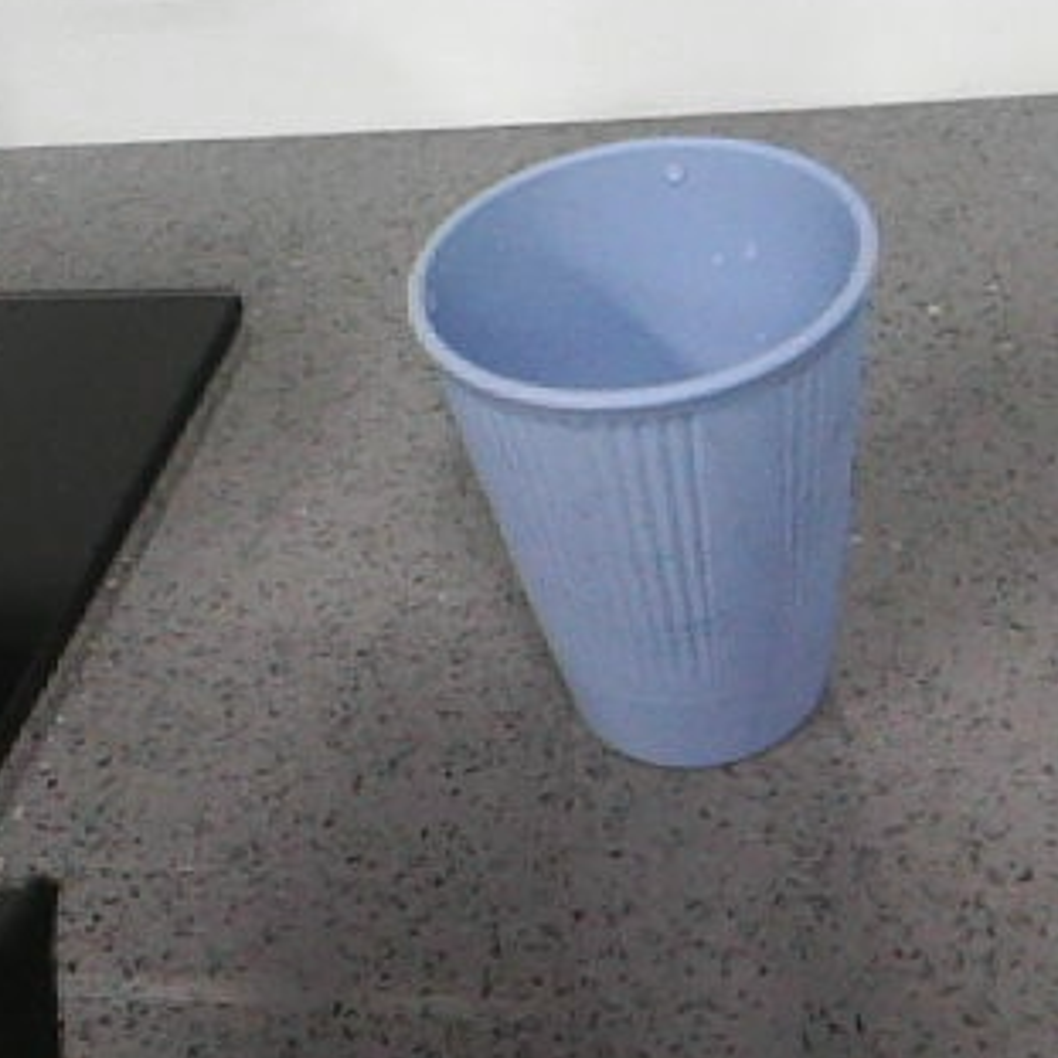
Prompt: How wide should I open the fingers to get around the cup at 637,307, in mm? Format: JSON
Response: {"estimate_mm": 71}

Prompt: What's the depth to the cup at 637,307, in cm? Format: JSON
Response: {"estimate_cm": 33.2}

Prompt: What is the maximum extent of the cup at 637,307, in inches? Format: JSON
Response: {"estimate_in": 4.6}

